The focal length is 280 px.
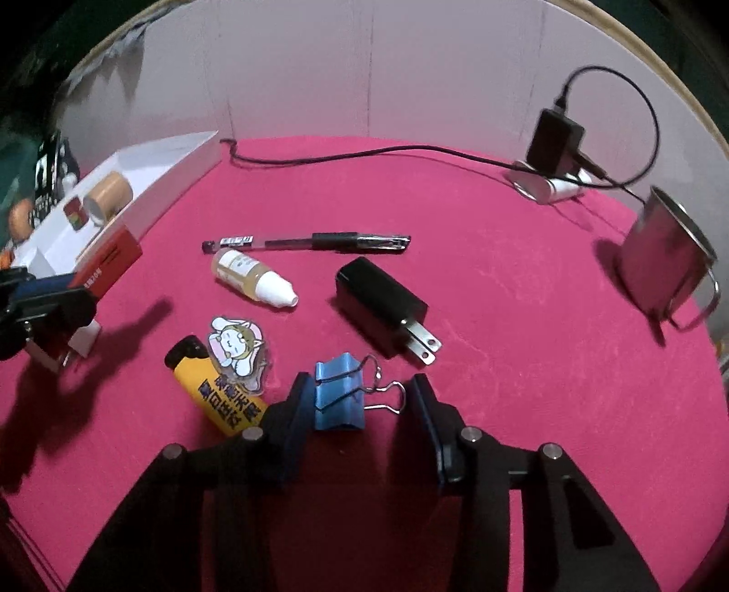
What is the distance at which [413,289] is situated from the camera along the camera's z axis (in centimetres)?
16.1

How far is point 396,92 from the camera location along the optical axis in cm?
25.7

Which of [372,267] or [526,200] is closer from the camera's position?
[372,267]

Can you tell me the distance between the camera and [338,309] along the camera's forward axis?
0.500ft

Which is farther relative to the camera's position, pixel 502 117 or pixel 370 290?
pixel 502 117

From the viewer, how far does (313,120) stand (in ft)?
0.98

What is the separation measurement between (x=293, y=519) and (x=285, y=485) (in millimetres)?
44

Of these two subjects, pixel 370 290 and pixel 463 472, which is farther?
pixel 370 290

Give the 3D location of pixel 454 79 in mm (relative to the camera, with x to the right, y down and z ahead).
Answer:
(105, -262, 230)

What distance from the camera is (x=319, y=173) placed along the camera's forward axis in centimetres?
24.6

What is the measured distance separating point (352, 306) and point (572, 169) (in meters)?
0.30

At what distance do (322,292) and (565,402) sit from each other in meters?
0.15

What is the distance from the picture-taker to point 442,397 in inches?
4.83

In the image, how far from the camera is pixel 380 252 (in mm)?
179

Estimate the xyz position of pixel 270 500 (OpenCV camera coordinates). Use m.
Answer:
(-0.039, 0.081, 0.093)

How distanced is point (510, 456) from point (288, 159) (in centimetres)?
31.5

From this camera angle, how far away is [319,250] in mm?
180
